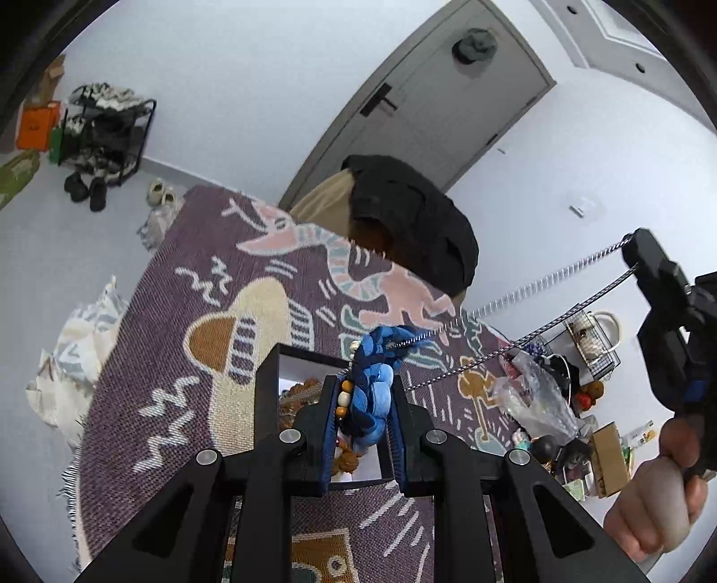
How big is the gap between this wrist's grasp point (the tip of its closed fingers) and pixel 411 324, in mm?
377

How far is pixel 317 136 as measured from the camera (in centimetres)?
132.8

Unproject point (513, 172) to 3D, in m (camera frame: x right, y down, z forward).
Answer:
(0.882, -0.803, 1.270)

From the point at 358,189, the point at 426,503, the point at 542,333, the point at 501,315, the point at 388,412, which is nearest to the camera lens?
the point at 388,412

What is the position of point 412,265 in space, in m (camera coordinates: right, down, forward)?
(0.137, -0.125, 0.723)

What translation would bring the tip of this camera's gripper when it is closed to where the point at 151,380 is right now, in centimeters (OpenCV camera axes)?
(-17.2, 2.1, 4.4)

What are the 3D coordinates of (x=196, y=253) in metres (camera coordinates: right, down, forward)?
(-0.196, -0.070, 0.281)

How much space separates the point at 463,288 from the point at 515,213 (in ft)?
2.689

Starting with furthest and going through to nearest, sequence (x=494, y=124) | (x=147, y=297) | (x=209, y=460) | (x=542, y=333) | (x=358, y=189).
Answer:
(x=494, y=124)
(x=542, y=333)
(x=358, y=189)
(x=147, y=297)
(x=209, y=460)

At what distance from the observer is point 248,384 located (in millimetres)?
240

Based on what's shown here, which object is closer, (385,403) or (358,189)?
(385,403)

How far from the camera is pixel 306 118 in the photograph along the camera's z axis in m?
1.228

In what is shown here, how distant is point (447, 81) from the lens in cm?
110.5

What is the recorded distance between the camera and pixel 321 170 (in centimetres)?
149.7

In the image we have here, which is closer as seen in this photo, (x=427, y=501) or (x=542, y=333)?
(x=427, y=501)

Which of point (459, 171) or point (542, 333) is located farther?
point (459, 171)

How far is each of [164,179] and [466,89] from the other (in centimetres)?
192.7

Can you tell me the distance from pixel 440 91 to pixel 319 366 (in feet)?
5.489

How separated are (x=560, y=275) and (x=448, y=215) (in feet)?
2.175

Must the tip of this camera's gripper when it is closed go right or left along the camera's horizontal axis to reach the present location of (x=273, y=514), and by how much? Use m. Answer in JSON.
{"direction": "left", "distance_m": 0.019}

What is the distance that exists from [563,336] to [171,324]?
119.1 cm

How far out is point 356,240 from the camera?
0.662m

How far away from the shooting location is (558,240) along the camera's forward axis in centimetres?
99.3

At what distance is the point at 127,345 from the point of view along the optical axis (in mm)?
166

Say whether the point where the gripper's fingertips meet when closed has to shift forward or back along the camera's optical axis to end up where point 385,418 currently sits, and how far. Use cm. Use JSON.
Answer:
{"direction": "back", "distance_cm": 3.1}

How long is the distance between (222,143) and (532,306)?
5.988 feet

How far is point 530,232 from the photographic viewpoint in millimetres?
1128
